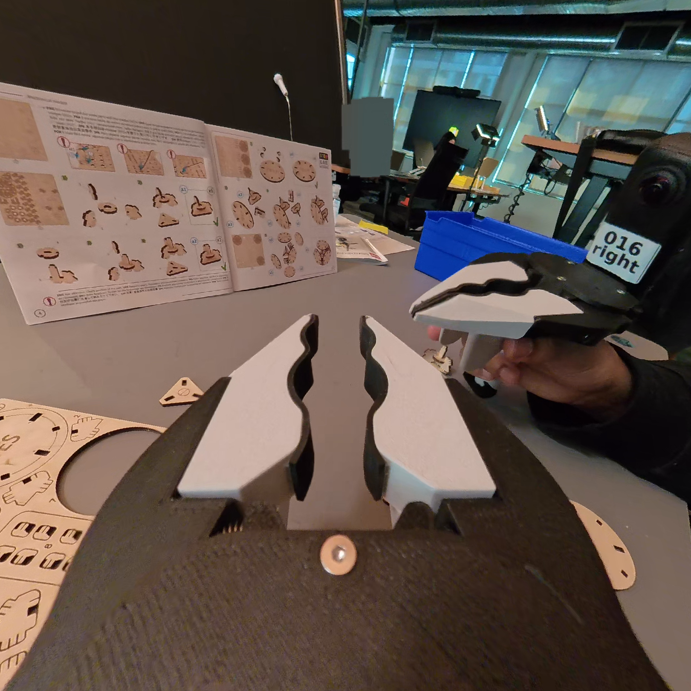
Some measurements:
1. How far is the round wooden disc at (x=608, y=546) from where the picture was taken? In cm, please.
About 19.3 centimetres
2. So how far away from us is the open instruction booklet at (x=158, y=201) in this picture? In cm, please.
About 29.1 centimetres
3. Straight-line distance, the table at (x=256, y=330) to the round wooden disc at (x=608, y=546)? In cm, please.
About 31.6 centimetres
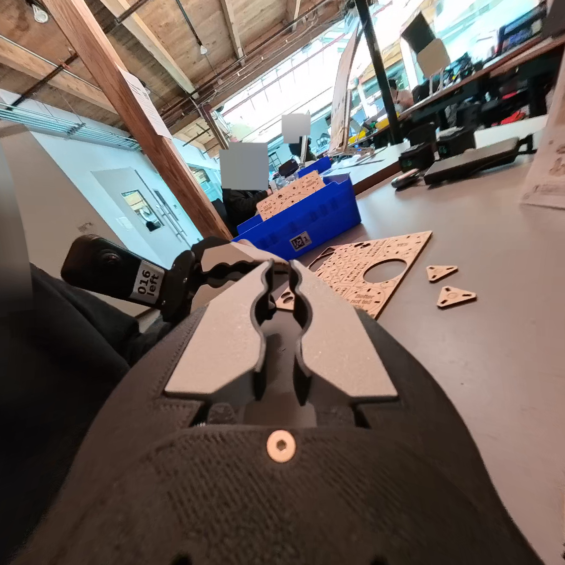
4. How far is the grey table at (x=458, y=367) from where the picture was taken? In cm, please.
About 16.1 centimetres
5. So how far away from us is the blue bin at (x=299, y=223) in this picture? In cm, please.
About 48.1 centimetres
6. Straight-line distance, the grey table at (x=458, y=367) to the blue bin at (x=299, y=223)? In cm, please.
About 37.6 centimetres
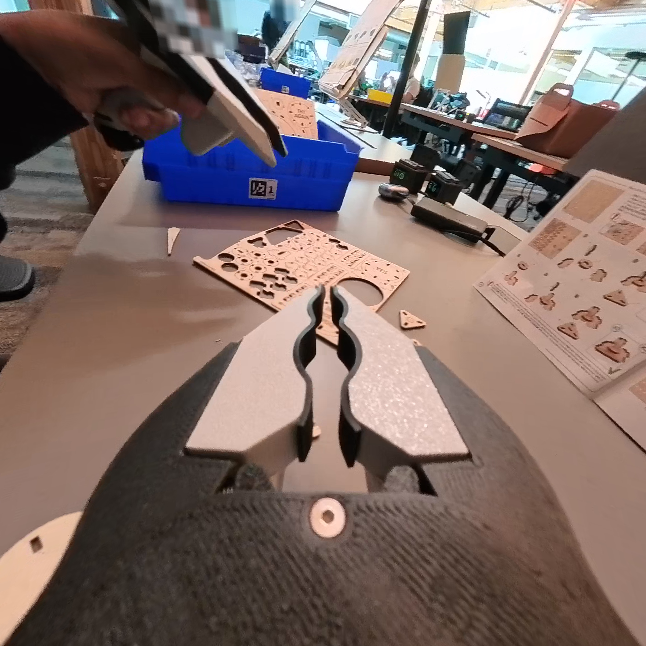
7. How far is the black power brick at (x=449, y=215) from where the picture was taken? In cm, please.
About 51.2 centimetres
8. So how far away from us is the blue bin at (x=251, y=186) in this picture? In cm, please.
About 42.0 centimetres
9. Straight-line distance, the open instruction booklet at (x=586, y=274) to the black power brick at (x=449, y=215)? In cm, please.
About 26.6 centimetres
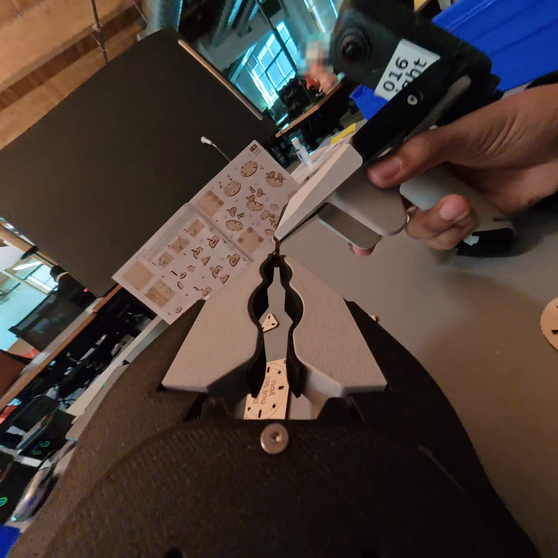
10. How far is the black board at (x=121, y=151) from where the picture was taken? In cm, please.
About 41.4 centimetres
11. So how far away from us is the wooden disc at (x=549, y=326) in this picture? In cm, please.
About 12.7 centimetres
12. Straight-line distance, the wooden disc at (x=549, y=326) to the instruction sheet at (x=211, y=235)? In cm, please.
About 40.6 centimetres
